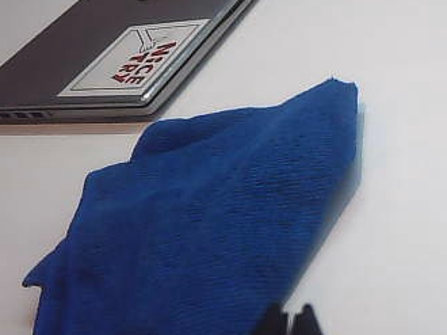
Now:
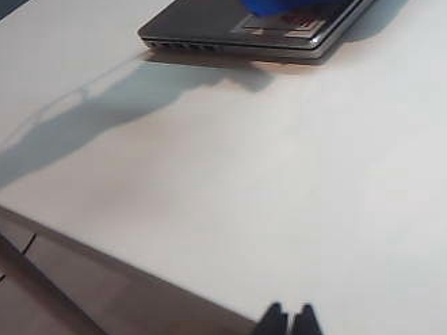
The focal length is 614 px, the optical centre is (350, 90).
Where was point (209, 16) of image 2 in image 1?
[35, 81]
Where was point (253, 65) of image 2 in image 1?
[85, 128]
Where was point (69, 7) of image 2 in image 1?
out of view
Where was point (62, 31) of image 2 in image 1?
out of view
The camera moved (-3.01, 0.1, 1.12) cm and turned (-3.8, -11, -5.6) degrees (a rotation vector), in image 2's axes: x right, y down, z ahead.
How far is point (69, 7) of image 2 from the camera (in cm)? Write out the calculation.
In image 1: out of view, so can't triangulate
Depth by eye ≈ 81.4 cm
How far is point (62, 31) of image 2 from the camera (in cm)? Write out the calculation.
In image 1: out of view, so can't triangulate
Depth by eye ≈ 73.5 cm
